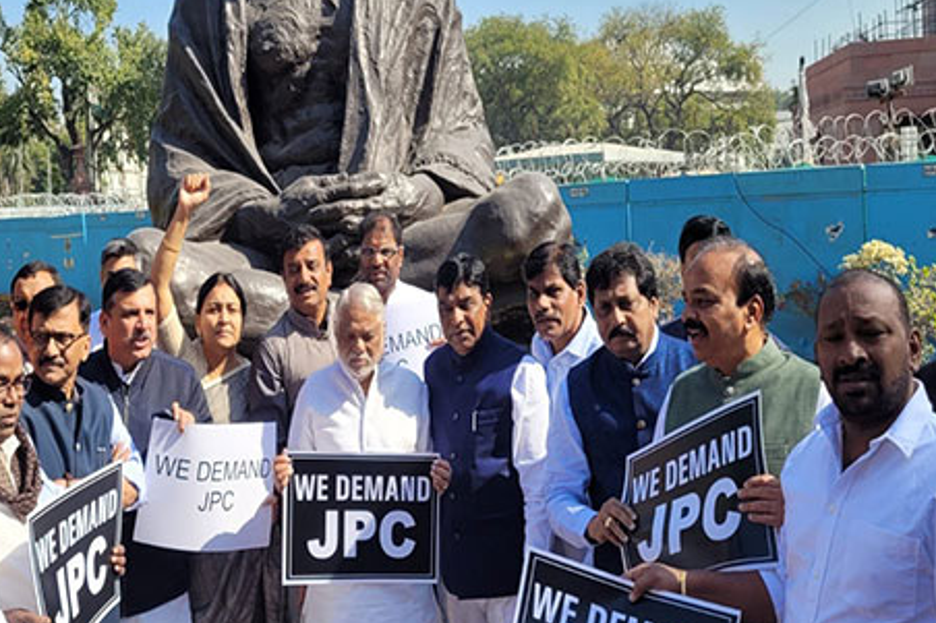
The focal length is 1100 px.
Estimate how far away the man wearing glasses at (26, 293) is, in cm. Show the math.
Opposite edges: (56, 269), (22, 351)
Physical span ≈ 32.6 cm
Apparent span = √((56 - 22)² + (351 - 269)²) = 89 px
Distance from the camera = focal length · physical span / apparent span = 1100 · 32.6 / 89 = 402.9 cm
